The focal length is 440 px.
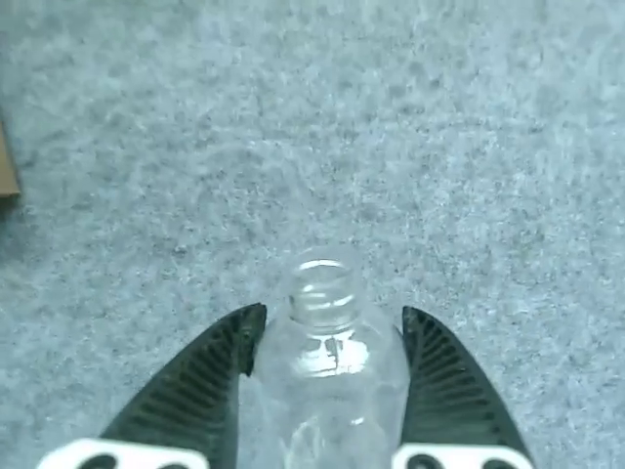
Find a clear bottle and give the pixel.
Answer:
(327, 366)

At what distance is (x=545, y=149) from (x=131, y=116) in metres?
0.175

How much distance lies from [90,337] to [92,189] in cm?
6.0

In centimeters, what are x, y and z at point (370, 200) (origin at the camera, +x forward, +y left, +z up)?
(18.8, -2.0, 1.5)

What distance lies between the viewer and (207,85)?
0.176 meters

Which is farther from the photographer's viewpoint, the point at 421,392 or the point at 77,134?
the point at 77,134

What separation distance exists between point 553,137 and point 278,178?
0.399ft

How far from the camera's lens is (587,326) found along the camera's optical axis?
0.204 m

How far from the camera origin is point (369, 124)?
0.185m

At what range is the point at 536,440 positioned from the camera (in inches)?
8.10

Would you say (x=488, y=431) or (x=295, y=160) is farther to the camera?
(x=295, y=160)

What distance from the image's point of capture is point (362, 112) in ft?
0.604

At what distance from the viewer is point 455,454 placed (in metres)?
0.075

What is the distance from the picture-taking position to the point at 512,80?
0.625ft

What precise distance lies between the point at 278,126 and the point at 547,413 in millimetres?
178

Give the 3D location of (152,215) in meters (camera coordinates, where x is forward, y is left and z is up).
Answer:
(0.178, 0.069, 0.008)

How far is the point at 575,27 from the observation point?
0.631 feet
